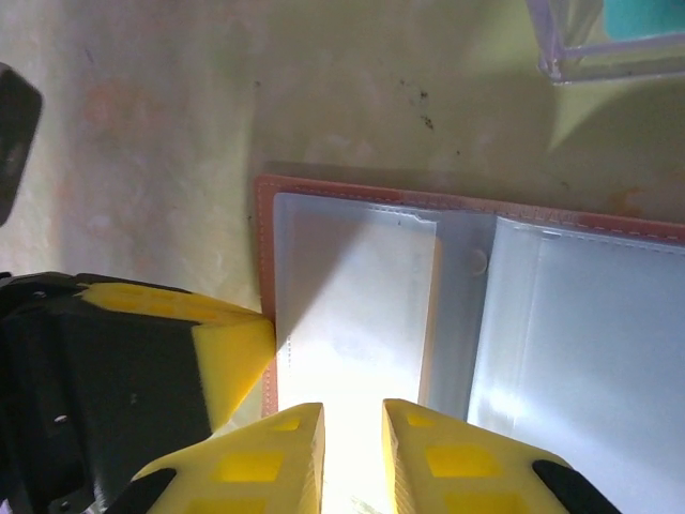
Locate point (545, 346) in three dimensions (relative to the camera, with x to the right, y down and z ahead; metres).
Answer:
(0.046, 0.020, 0.096)

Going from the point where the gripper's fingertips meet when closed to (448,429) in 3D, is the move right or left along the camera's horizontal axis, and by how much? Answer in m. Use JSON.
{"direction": "right", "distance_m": 0.017}

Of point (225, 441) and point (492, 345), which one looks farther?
point (492, 345)

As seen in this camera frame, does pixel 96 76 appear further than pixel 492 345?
Yes

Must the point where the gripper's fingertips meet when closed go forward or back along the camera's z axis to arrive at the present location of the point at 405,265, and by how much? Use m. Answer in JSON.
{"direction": "forward", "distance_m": 0.019}

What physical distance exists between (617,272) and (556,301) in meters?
0.013

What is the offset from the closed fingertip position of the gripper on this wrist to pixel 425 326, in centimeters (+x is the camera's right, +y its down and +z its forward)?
(1.9, -1.8, 1.7)

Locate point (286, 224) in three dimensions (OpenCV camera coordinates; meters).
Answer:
(-0.020, -0.011, 0.140)

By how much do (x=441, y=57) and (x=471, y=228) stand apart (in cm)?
4.3

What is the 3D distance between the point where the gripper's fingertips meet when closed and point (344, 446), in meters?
0.053

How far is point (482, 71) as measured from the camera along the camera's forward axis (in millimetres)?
98

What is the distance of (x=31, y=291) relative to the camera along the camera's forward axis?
0.414 feet

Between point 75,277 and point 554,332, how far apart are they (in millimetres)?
151

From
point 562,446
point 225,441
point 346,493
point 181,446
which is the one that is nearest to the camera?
point 225,441

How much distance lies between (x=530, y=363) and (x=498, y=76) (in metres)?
0.068

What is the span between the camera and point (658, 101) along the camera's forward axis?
80mm

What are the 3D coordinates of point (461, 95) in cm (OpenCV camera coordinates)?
(2.9, -4.0, 10.2)

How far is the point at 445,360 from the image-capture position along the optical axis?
0.108 metres

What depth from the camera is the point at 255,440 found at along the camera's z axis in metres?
0.072

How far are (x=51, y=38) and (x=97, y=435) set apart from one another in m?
0.226

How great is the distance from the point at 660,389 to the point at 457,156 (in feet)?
0.219

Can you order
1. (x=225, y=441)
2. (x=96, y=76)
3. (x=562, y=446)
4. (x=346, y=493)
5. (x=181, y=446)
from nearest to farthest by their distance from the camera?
1. (x=225, y=441)
2. (x=562, y=446)
3. (x=181, y=446)
4. (x=346, y=493)
5. (x=96, y=76)

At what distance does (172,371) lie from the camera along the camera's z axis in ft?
0.390

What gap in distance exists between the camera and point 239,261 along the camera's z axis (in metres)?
0.168

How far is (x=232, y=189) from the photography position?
0.528 ft

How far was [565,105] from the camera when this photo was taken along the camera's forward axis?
0.292 ft

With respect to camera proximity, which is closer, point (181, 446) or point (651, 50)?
point (651, 50)
